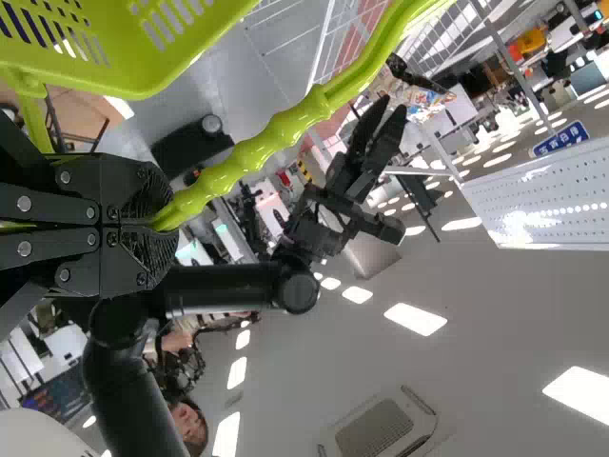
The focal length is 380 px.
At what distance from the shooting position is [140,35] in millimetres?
342

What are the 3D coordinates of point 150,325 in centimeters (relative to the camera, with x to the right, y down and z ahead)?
(-21.0, 13.8, 51.0)

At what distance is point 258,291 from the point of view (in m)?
0.555

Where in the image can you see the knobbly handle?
(253, 162)

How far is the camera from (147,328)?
50.6 cm

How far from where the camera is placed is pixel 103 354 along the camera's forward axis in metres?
0.489

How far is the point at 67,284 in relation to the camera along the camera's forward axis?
0.143 m

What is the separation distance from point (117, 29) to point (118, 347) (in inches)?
14.90

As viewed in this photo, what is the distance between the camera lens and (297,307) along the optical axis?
560 millimetres

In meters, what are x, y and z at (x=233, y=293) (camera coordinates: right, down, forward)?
(-0.102, 0.101, 0.546)

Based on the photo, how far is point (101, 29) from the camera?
32.8 centimetres

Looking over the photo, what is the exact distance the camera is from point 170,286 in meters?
0.524
